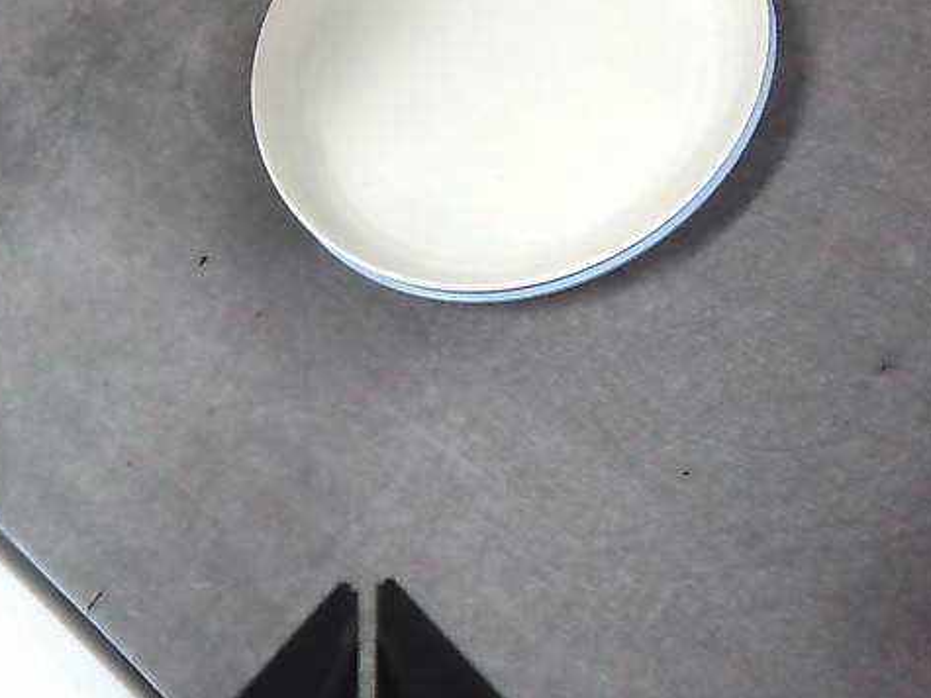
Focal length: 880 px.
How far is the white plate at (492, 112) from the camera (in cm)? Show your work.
Actual size ≈ 19.8 cm
Edges: (253, 115), (759, 115)
Size in pixels = 759 - 253 = 506 px
Depth = focal length * actual size / size in pixels = 880 * 19.8 / 506 = 34.4 cm
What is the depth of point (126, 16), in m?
0.47
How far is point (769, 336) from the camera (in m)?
0.31
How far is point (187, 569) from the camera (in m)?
0.36
